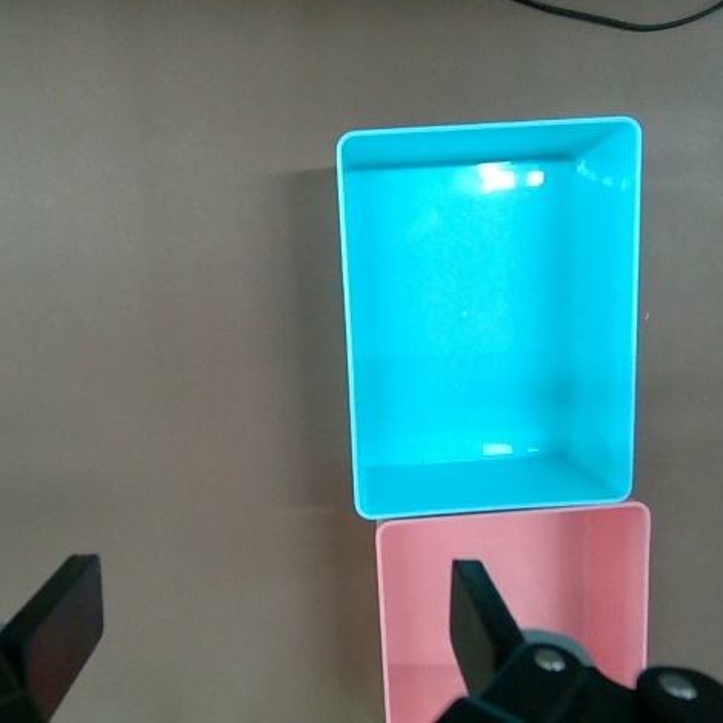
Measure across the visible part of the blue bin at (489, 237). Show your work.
True size ≈ 25.2 cm
Opposite edges: (347, 325), (636, 310)
Size in the image = √((636 - 347)² + (325 - 310)²) = 289 px
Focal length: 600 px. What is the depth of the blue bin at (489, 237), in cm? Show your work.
Depth = focal length · true size / size in the image = 600 · 25.2 / 289 = 52.3 cm
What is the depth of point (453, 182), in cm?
56.4
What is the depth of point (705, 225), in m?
0.575
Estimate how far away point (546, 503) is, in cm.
50.6
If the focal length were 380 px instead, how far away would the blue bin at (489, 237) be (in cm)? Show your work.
Depth = focal length · true size / size in the image = 380 · 25.2 / 289 = 33.1 cm
